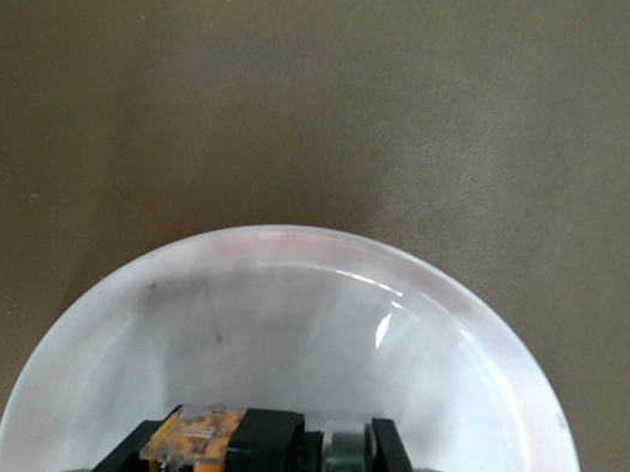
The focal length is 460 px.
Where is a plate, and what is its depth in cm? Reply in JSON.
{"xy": [323, 323], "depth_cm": 15.4}
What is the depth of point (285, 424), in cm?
14.3
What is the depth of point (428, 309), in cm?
14.8
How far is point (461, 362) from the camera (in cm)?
15.0
